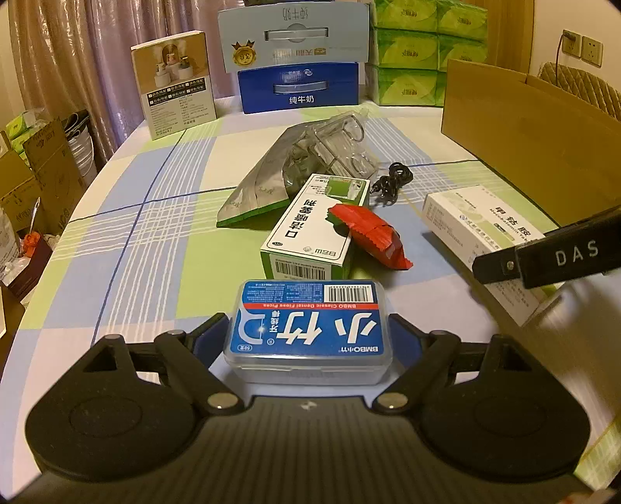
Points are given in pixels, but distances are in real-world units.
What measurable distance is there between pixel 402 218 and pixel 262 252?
0.455ft

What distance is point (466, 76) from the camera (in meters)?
0.305

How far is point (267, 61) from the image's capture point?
441mm

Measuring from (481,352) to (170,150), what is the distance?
471mm

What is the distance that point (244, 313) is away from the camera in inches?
5.48

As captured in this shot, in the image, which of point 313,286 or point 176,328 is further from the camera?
point 176,328

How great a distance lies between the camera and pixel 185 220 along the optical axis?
10.70 inches

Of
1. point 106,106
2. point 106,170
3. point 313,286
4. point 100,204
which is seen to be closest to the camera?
point 313,286

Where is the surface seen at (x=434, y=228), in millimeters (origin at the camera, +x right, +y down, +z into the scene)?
(98, -15, 210)

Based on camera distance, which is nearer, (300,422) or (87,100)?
(300,422)

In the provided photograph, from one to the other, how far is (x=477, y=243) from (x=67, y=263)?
37.8cm

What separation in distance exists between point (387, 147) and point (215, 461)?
39.3cm

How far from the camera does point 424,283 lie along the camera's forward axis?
0.197 m

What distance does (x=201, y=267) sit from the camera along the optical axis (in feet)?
0.732

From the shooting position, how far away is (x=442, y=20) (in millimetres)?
389

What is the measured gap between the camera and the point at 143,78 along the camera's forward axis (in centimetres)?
37.3

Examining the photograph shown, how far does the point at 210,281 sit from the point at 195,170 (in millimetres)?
204

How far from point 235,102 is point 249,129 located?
20.6 centimetres

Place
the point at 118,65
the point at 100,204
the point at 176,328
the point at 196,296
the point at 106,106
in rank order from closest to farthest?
the point at 176,328 → the point at 196,296 → the point at 100,204 → the point at 118,65 → the point at 106,106

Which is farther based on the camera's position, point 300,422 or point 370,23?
point 370,23

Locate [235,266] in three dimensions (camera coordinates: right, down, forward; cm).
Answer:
(-5.6, 1.5, 22.1)

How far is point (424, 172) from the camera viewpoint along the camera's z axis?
31.9cm

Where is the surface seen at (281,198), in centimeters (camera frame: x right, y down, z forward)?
(-2.1, -3.8, 22.6)
